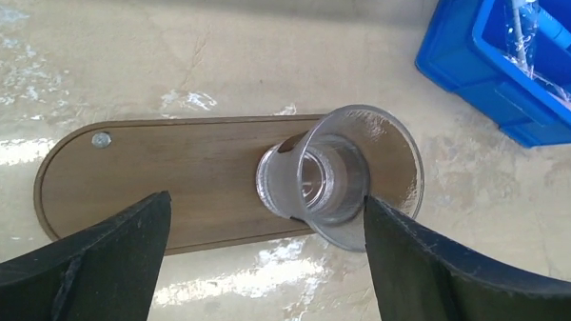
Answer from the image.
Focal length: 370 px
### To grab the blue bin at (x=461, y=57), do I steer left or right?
Right

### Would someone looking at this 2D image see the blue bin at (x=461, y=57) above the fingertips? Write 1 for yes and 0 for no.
1

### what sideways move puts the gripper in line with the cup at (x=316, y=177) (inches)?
Right: 1.4in

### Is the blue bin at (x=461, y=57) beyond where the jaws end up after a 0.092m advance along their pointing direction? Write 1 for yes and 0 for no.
1

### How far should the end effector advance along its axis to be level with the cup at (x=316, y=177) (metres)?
0.106m

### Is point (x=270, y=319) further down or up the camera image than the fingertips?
Down

